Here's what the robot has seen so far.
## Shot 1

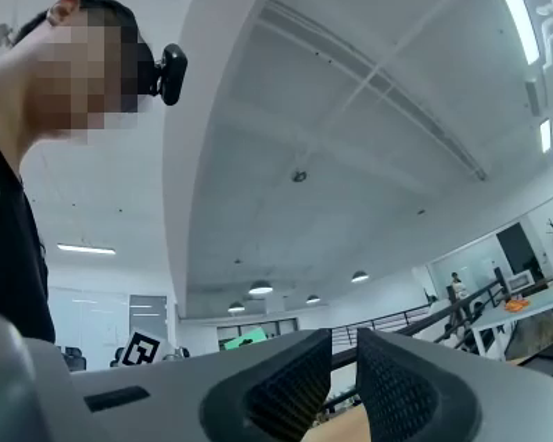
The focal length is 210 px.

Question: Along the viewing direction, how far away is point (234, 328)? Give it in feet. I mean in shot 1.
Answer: 25.1 feet

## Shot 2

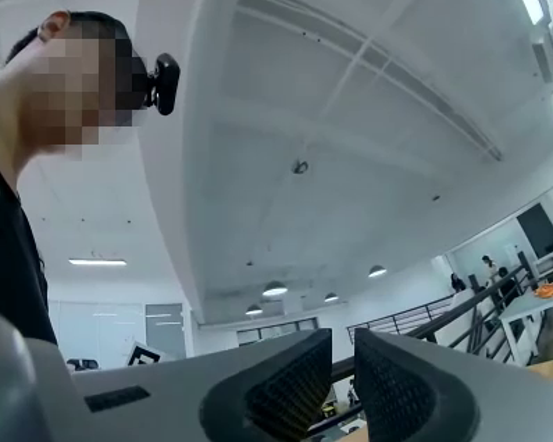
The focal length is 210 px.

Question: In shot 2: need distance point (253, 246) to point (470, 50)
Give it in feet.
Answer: 17.8 feet

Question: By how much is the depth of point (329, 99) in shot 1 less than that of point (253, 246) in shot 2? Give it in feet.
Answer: 9.8 feet

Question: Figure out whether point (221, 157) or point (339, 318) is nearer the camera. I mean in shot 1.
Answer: point (221, 157)

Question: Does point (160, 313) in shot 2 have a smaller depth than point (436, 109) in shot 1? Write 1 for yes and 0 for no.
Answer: 0

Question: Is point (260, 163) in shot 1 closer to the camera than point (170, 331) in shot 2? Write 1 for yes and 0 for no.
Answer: 1

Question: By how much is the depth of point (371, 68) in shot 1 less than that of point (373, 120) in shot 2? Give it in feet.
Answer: 2.2 feet

